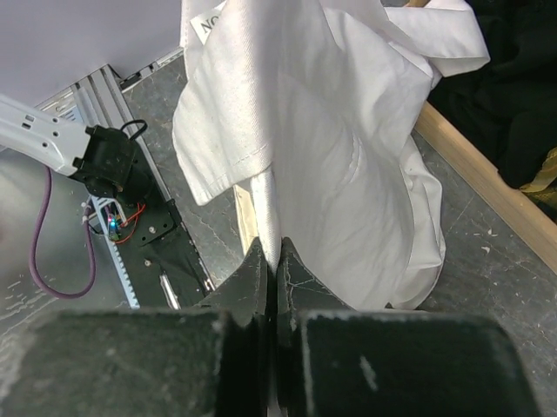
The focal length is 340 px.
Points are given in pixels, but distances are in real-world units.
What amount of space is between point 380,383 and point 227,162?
0.102 metres

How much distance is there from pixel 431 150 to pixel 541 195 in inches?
6.04

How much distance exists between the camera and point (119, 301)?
519 mm

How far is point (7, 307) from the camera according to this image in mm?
549

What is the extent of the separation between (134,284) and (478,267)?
1.621ft

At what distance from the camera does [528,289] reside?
1.402ft

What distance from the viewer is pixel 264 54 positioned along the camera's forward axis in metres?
0.102

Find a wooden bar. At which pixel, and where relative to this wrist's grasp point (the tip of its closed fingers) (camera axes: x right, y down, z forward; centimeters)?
(479,182), offset (27.6, -5.3, 31.1)

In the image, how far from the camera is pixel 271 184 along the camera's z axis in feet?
0.363

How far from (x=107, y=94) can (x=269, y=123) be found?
0.687 metres

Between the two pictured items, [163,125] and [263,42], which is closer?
[263,42]

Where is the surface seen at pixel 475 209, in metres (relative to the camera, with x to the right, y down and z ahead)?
(0.276, 0.000, 0.472)

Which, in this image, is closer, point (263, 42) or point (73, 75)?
point (263, 42)

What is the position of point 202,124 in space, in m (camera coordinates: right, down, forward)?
(-0.029, -0.033, 0.131)

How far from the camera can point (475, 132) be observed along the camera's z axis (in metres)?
0.449

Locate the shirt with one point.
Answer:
[331,156]

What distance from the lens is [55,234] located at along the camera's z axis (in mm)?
583

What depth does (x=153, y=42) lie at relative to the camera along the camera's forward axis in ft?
2.328

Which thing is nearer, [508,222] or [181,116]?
[181,116]
